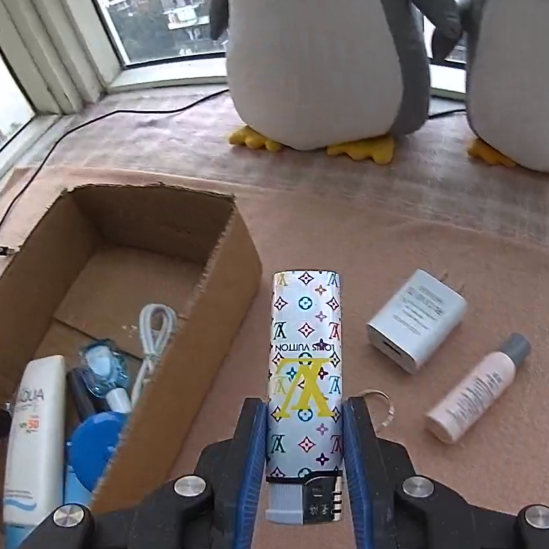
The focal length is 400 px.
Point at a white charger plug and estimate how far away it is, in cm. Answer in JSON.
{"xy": [412, 325], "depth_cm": 20.5}
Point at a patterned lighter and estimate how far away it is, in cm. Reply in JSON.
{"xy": [302, 475], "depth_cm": 10.5}
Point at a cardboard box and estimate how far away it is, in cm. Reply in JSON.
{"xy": [106, 251], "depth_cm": 30.1}
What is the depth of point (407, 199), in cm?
28.5
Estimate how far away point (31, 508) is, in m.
0.165
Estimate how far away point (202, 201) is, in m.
0.227
